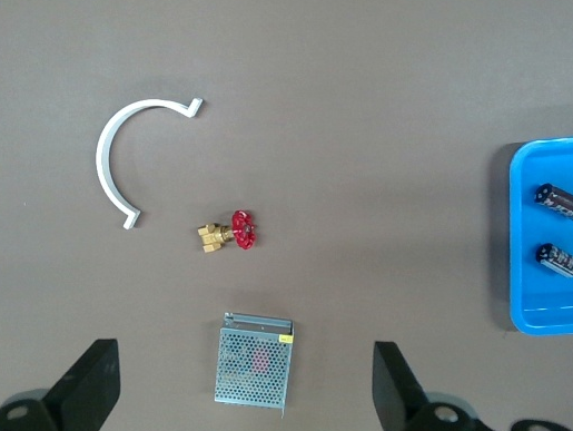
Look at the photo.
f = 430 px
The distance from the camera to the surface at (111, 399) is 0.14 m.
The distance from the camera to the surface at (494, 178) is 0.59 m.
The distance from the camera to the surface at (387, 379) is 0.13 m.
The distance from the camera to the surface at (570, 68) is 0.57 m.
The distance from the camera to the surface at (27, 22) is 0.55 m.
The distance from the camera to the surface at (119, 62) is 0.56 m.
